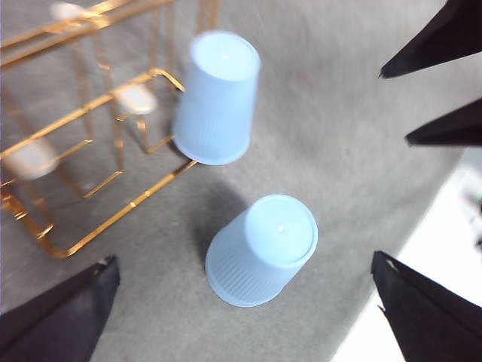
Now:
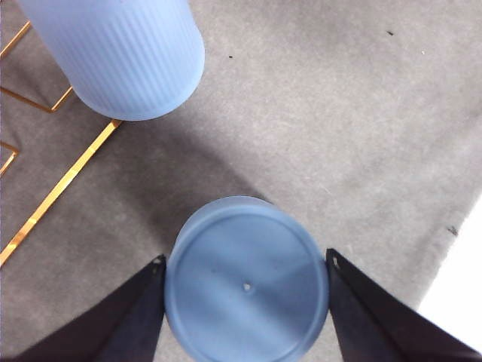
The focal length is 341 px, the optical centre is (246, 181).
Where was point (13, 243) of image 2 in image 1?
[105, 225]
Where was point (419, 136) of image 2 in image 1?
[360, 211]
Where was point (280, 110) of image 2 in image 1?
[281, 180]
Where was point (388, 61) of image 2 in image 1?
[345, 167]
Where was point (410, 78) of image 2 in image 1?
[357, 179]
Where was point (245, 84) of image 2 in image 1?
[262, 162]
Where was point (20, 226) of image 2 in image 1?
[112, 215]
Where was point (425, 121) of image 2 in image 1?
[365, 204]
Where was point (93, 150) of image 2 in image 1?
[167, 180]
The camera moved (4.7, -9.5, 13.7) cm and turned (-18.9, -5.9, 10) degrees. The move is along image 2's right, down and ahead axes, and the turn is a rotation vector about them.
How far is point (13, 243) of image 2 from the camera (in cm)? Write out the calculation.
In image 1: (105, 225)
Lens distortion: small
With the camera's turn undone = (105, 225) rotated by (18.9, 5.9, -10) degrees = (144, 133)
Parallax in x = 144 - 13 = 131 px
Pixels from centre = 144 - 246 = -102 px
Depth = (focal length * move right - pixels from centre * move ahead) / parallax = (341 * 4.7 - (-102) * 13.7) / 131 = (1602.7 - (-1397.4)) / 131 = 3000.1 / 131 = 22.9 cm
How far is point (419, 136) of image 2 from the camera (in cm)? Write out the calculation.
In image 1: (360, 211)
Lens distortion: small
With the camera's turn undone = (360, 211) rotated by (18.9, 5.9, -10) degrees = (399, 70)
Parallax in y = 70 - 136 = -66 px
Pixels from centre = 70 - 181 = -111 px
Depth = (focal length * move down - pixels from centre * move ahead) / parallax = (341 * (-9.5) - (-111) * 13.7) / (-66) = (-3239.5 - (-1520.7)) / (-66) = -1718.8 / (-66) = 26.0 cm
